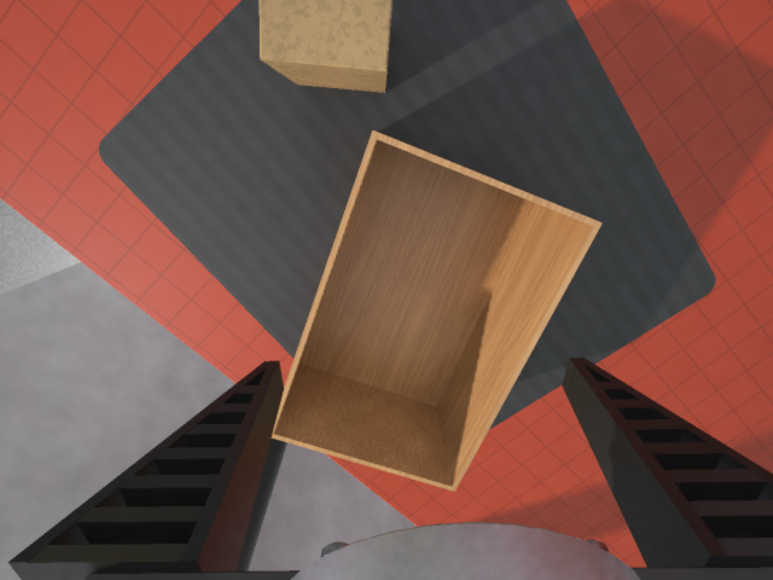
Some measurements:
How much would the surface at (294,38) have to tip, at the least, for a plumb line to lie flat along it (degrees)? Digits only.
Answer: 90
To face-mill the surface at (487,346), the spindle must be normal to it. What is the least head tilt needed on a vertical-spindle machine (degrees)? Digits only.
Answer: 90
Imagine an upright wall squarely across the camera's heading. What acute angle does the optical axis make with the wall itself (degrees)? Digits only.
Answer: 20
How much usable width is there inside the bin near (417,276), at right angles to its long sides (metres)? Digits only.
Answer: 0.114
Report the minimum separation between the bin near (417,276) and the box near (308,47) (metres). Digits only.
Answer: 0.024
